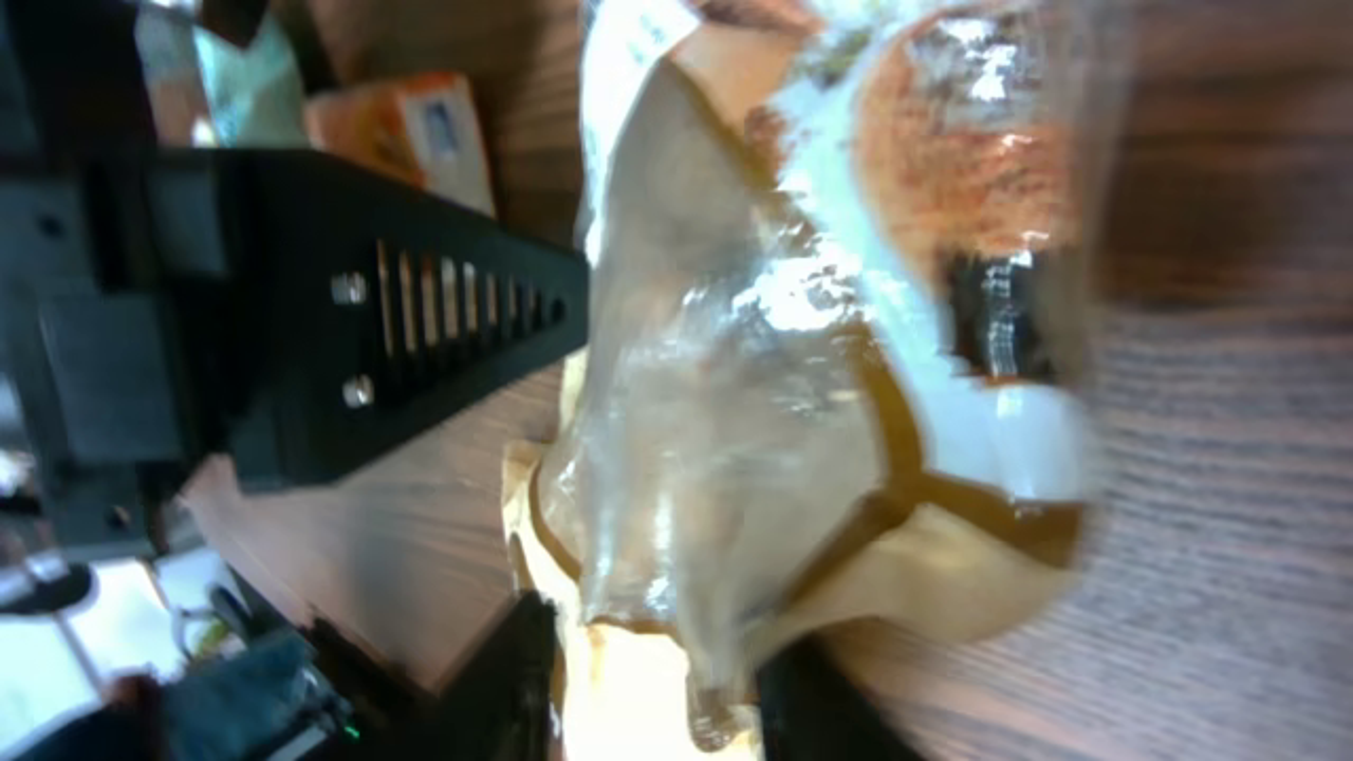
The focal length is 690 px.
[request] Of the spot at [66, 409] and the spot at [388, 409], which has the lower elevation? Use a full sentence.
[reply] Of the spot at [66, 409] and the spot at [388, 409], the spot at [388, 409] is lower.
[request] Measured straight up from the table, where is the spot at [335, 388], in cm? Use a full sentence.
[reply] Relative to the table, the height of the spot at [335, 388] is 7.2 centimetres.
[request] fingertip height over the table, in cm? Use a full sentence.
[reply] To bring its tips level with the table, the hand must descend 6.7 centimetres.
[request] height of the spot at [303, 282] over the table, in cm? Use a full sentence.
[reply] The spot at [303, 282] is 7.2 centimetres above the table.
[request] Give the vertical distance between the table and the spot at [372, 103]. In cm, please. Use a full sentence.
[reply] Measured up from the table, the spot at [372, 103] is at 2.4 centimetres.
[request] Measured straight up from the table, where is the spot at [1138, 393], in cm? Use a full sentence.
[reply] Measured up from the table, the spot at [1138, 393] is at 0.0 centimetres.
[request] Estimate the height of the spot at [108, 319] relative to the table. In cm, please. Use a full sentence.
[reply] Measured up from the table, the spot at [108, 319] is at 10.3 centimetres.
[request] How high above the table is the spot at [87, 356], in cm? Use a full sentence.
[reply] The spot at [87, 356] is 10.7 centimetres above the table.
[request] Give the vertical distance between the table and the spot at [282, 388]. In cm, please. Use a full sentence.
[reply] Measured up from the table, the spot at [282, 388] is at 8.0 centimetres.
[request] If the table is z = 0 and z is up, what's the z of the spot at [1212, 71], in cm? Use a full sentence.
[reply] The spot at [1212, 71] is 0.0 centimetres above the table.
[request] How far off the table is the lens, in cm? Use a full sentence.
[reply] The camera is 11.9 centimetres above the table.
